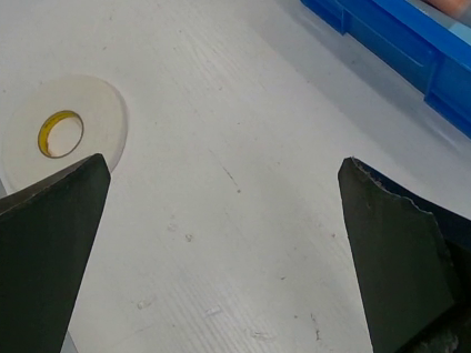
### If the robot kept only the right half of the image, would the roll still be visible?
no

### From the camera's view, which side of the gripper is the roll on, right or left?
left

